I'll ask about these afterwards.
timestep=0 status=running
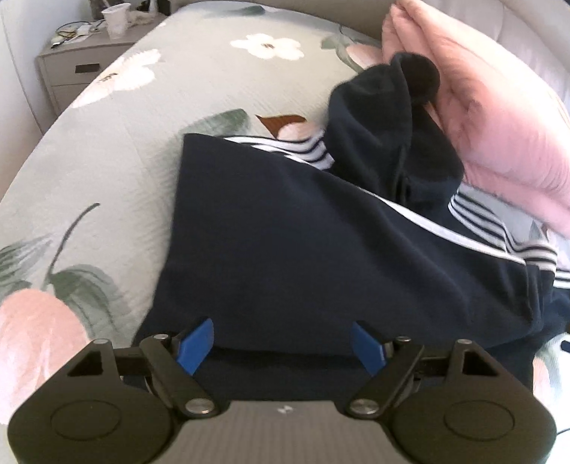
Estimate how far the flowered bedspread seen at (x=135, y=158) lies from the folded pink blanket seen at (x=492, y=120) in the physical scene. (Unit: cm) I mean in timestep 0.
44.1
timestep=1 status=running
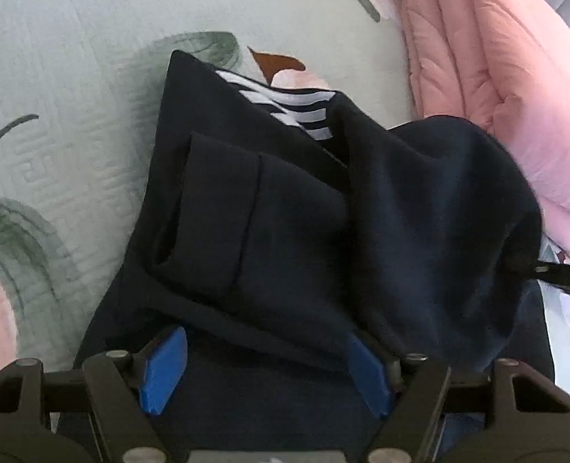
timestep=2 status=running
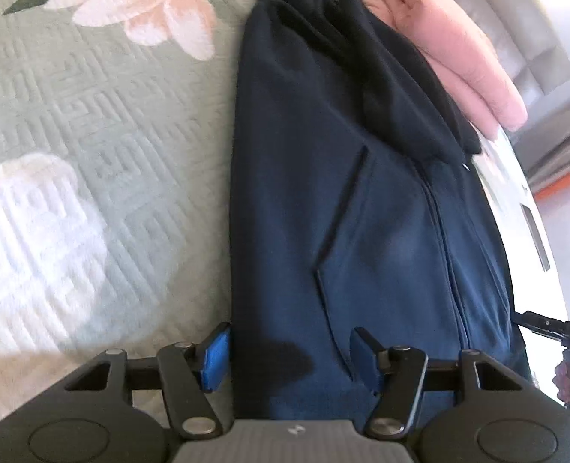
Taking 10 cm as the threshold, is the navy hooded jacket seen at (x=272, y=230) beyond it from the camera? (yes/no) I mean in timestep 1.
Yes
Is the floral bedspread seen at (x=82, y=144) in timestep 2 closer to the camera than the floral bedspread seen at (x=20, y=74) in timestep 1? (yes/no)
Yes
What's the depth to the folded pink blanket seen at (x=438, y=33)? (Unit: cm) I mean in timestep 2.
54.0
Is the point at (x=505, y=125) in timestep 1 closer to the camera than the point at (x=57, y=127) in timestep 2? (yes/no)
No
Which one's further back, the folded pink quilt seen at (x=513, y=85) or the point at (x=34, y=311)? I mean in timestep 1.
folded pink quilt seen at (x=513, y=85)
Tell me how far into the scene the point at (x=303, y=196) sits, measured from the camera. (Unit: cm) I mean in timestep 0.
28.7
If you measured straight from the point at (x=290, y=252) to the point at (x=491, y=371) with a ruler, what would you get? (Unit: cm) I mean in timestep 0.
20.0
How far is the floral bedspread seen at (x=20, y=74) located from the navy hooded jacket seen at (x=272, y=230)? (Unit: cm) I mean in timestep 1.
21.2
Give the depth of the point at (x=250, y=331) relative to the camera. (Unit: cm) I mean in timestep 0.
20.7
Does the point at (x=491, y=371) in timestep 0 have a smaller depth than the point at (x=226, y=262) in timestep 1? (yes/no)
Yes
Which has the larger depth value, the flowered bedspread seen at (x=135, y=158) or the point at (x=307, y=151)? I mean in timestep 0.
point at (x=307, y=151)
